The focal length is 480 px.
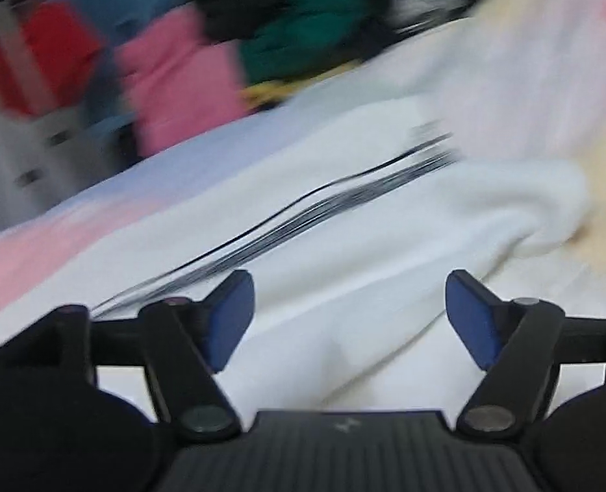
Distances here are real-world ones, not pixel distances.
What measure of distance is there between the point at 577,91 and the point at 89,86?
1340 millimetres

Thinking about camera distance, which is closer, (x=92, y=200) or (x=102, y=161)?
(x=92, y=200)

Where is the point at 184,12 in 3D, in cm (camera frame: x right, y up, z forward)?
(-37.0, 68.5, 130.4)

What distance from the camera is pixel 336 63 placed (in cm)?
104.3

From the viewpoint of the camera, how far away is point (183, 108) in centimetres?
113.8

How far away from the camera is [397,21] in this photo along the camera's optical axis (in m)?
1.070

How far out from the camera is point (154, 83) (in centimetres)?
120.8

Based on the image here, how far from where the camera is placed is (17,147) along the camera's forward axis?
1.564 meters

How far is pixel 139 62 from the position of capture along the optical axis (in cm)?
122.8

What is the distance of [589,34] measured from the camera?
38.7cm

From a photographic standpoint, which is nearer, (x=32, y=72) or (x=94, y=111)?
(x=32, y=72)

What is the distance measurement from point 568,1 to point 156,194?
0.492 metres

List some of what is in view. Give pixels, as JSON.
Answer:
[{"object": "pants", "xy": [406, 217]}]

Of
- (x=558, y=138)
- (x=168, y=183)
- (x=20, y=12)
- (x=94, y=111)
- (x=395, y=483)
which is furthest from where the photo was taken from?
(x=94, y=111)

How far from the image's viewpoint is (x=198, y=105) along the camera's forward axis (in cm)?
111.8

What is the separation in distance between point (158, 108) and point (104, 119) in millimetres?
271

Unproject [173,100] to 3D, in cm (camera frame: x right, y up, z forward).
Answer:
(-33.9, 36.1, 117.4)
